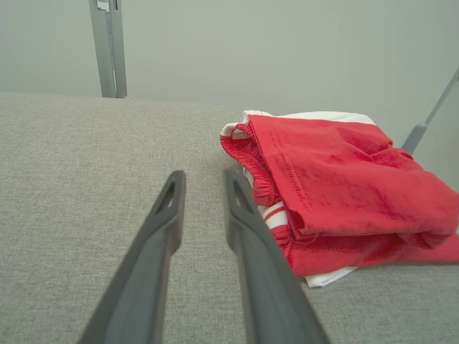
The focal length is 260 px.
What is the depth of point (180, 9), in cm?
62.9
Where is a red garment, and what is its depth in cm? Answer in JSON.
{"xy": [373, 208], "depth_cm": 17.8}
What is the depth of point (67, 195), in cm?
23.4
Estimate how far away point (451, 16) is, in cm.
61.9
